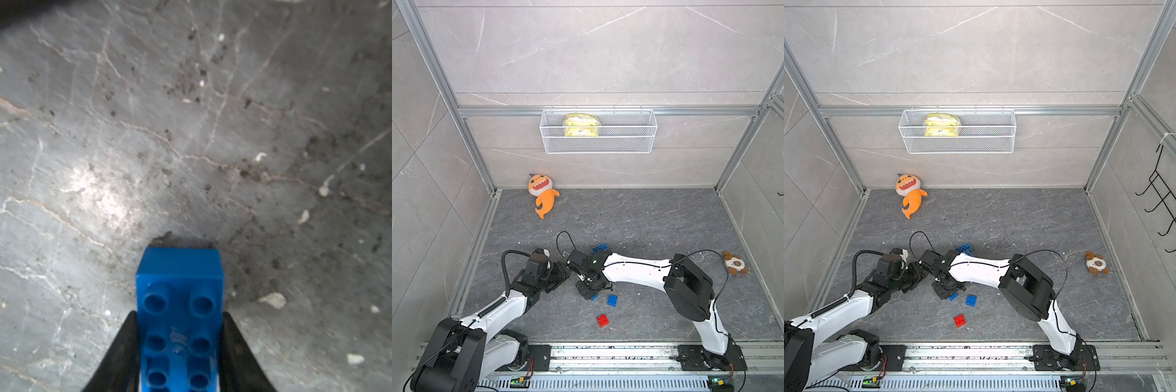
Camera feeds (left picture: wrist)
Does the camera see the spot at pixel (101, 339) from a shorter distance than the spot at pixel (253, 155)? (yes/no)
=> no
Is the spot at pixel (286, 369) out past 7.9 centimeters from the camera? (yes/no)
=> yes
Quick one: depth of the long blue lego brick near (179, 305)? Use cm. A rough figure will do.
=> 8
How far back from the lens is the spot at pixel (29, 105)? Use cm. A rough figure will do.
=> 8
I'd like to know the distance between the long blue lego brick near (179, 305) and the spot at pixel (286, 369). Use cm. A rough figure will do.
=> 8
What distance is the spot at pixel (319, 209) from the camera at? Use cm. A rough figure will do.
=> 9
Now find how far the spot at pixel (101, 339) is from the spot at pixel (319, 209). Use cm. A rough figure will do.
=> 12
camera to the spot at pixel (171, 295) distance pls
Use cm. A rough figure will do.
=> 8
